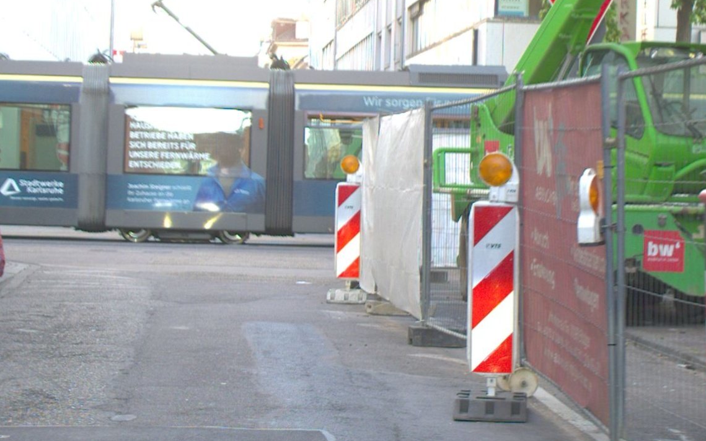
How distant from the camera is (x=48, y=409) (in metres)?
12.5

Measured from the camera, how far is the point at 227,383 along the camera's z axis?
14.1 m

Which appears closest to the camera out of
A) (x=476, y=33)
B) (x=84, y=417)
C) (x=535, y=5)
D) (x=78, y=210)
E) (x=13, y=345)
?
(x=84, y=417)

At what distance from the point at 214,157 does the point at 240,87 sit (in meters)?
1.38

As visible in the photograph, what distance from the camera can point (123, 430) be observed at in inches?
455

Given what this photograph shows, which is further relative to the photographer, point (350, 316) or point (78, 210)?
point (78, 210)

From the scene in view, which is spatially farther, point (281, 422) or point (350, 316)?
point (350, 316)

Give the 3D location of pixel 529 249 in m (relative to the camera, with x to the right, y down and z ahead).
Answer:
(1.06, 0.17, 12.78)

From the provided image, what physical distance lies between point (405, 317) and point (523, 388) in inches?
267

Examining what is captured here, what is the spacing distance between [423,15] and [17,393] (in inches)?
2266

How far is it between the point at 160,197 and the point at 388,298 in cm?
1611

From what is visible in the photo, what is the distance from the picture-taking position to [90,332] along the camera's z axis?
58.5 ft

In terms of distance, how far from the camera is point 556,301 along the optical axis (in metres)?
13.2

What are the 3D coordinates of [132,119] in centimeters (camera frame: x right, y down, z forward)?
(-405, -184, 3897)

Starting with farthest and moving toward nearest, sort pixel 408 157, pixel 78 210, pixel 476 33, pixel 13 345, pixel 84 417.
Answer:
pixel 476 33 → pixel 78 210 → pixel 408 157 → pixel 13 345 → pixel 84 417

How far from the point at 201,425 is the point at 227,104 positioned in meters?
27.3

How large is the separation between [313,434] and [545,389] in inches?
101

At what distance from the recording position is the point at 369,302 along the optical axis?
22.8 meters

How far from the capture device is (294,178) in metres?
39.0

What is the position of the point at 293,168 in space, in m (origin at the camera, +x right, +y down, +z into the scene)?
(-1.09, -0.94, 39.01)

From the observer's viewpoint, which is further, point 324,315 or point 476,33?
point 476,33

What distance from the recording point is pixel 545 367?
13.3m

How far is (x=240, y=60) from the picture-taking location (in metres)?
39.3
